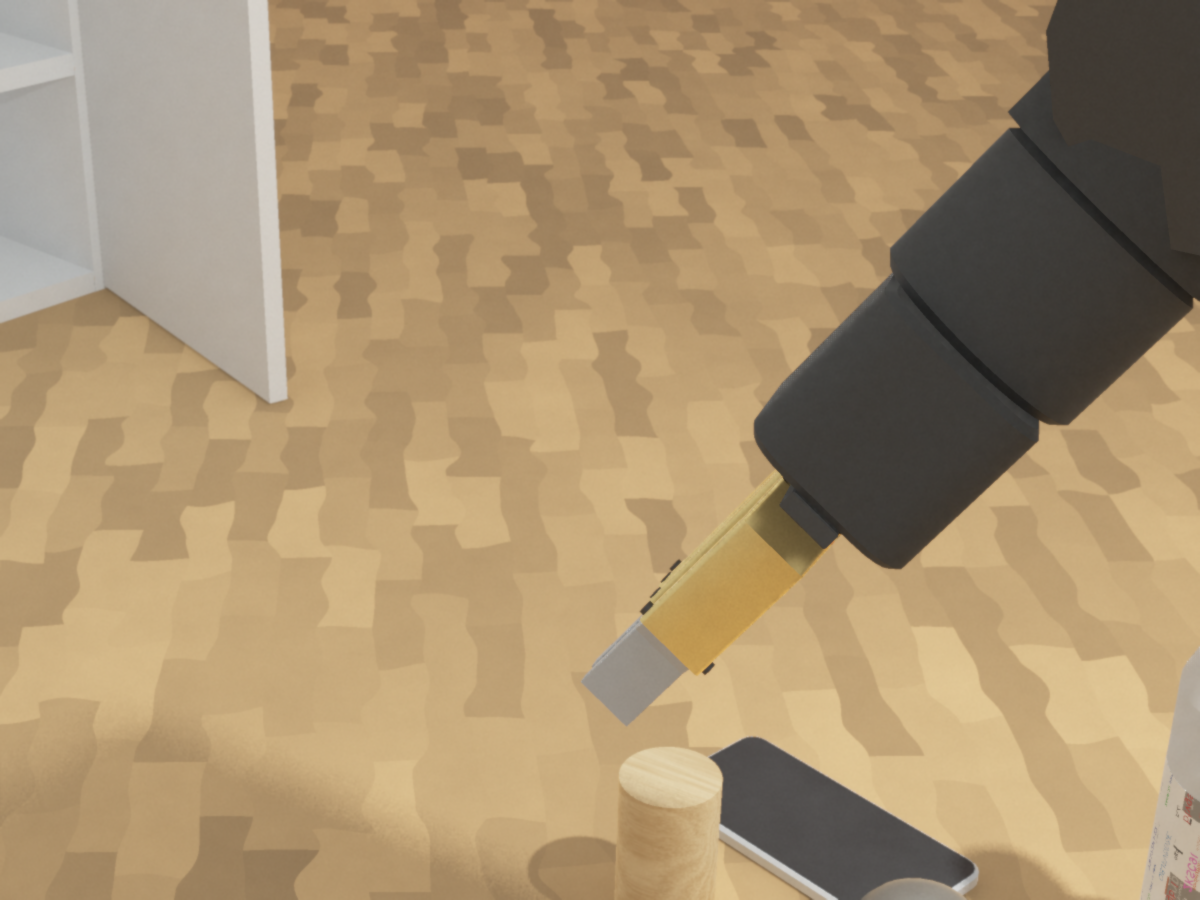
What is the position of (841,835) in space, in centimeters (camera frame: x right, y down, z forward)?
(11.8, 18.8, 95.5)

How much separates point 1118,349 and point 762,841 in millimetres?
476

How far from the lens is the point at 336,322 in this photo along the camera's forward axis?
5.065ft

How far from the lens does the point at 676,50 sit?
232.1 cm

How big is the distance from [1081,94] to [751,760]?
22.25 inches

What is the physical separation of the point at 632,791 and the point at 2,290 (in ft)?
2.87

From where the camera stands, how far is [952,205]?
0.54 meters

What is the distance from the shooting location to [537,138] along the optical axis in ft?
6.54

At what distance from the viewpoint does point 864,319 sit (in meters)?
0.53

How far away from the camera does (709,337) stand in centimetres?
153.5

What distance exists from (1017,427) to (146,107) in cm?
105.1

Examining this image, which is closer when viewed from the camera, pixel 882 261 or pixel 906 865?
pixel 906 865

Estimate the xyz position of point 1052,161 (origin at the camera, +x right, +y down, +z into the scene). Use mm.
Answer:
(119, -76, 514)

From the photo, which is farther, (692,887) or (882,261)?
(882,261)

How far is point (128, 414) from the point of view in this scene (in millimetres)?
1383

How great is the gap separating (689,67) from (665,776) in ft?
4.91

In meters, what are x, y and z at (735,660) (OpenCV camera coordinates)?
(0.077, 0.120, 1.111)

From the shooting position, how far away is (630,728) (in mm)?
1047

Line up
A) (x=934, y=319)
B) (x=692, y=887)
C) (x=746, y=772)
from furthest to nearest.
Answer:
(x=746, y=772) → (x=692, y=887) → (x=934, y=319)

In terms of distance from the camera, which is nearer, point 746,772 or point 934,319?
point 934,319

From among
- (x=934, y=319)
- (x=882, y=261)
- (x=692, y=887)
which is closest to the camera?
(x=934, y=319)

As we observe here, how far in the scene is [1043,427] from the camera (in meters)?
1.40

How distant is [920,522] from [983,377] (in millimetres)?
43
